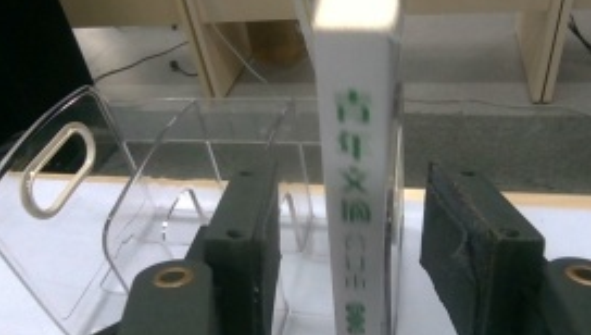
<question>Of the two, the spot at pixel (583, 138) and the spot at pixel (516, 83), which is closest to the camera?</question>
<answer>The spot at pixel (583, 138)</answer>
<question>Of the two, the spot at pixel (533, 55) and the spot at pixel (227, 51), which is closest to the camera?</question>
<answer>The spot at pixel (533, 55)</answer>
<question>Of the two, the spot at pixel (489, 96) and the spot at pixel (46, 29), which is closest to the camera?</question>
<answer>The spot at pixel (46, 29)</answer>
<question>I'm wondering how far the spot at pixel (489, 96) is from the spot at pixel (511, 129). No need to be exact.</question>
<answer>Approximately 20 cm</answer>
